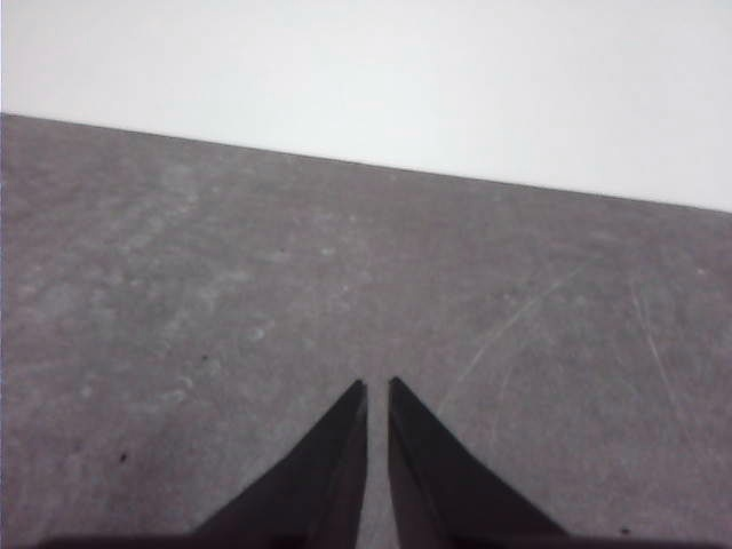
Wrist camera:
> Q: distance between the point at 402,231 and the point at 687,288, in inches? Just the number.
10.9
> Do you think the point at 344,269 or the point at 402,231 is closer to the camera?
point at 344,269
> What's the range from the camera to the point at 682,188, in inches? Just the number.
26.4
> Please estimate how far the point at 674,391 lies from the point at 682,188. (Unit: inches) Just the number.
16.5
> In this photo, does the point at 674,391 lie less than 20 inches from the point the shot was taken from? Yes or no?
yes
